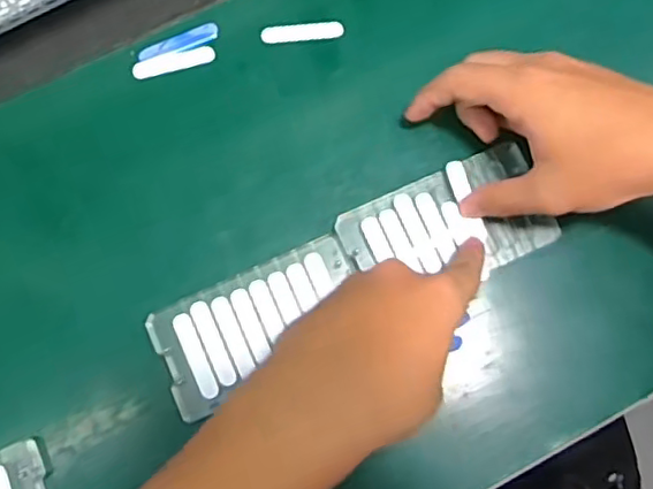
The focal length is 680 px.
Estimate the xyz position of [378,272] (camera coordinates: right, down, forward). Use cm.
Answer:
(2.5, 1.3, 32.4)

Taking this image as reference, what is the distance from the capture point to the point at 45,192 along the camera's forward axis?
17.07 inches

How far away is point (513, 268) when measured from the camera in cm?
40.9

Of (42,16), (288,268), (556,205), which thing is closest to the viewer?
(556,205)

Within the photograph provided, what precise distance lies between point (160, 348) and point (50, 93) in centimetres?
18.3

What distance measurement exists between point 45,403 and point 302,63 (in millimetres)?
260

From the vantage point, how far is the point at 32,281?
42.6cm

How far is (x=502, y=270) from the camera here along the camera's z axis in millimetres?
408

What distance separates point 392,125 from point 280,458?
23.5 centimetres

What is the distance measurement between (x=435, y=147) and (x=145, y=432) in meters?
0.242

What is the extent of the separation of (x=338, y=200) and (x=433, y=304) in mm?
136

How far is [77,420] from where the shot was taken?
0.405 meters

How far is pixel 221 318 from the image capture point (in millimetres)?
398

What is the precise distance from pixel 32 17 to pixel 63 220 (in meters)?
0.131

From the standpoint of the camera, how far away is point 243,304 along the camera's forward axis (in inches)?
15.71

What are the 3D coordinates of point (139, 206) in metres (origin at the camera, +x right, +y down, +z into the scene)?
(-0.116, -0.024, 0.428)

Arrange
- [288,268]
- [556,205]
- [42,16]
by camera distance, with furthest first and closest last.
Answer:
[42,16], [288,268], [556,205]

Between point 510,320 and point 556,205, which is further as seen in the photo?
point 510,320

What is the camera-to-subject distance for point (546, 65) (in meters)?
0.350

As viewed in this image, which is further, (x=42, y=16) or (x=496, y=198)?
(x=42, y=16)

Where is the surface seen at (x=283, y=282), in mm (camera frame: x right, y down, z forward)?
(-25, 22, 399)

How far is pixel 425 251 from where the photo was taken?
0.401 meters
